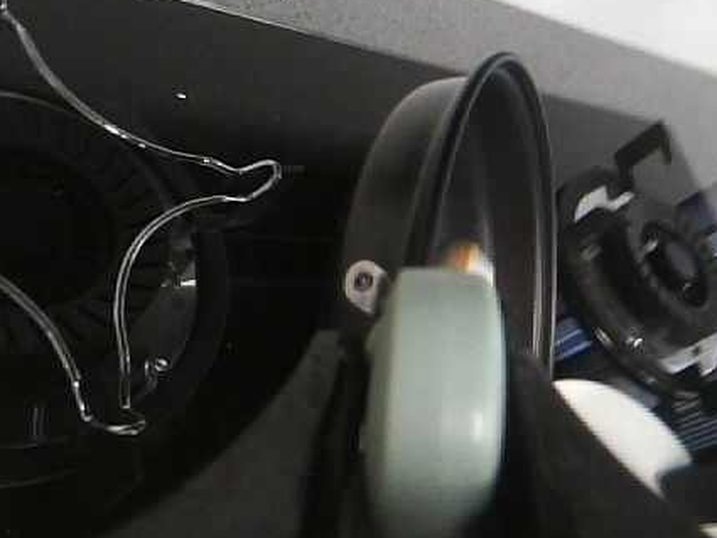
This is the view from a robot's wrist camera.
Tell me: the point at 348,489 or the point at 199,125, which is nearer the camera? The point at 348,489
Tell me: the point at 4,137 or the point at 648,324, which is nearer the camera? The point at 4,137
Tell me: the point at 198,134 or the point at 491,252, which is nearer the camera? The point at 491,252
How far into the scene is the point at 181,282, counting from the camera? 36.8 cm
Between the point at 348,489 and the point at 199,125, how far is it? 36.6 cm
